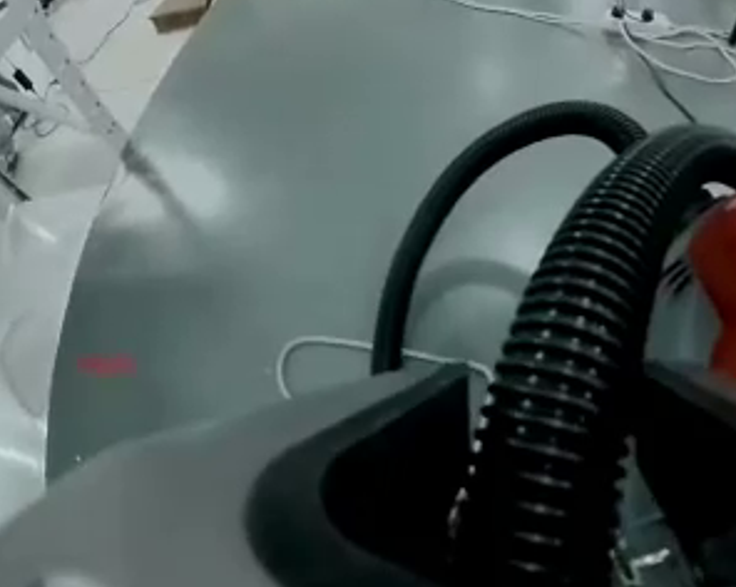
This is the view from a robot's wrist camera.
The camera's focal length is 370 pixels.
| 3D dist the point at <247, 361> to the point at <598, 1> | 114.6 centimeters |
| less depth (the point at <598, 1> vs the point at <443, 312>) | the point at <443, 312> |
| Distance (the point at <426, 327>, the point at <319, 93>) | 52.6 centimeters |
